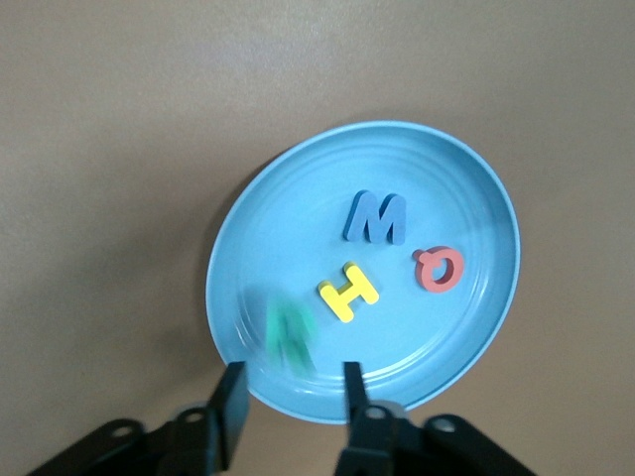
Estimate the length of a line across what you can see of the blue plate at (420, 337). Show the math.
Real size ≈ 19.5 cm
Opposite edges: (207, 302), (519, 238)
Size in pixels = √((519 − 207)² + (302 − 238)²) = 318 px
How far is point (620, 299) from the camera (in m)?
0.315
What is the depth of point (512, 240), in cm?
24.5
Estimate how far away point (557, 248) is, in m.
0.284
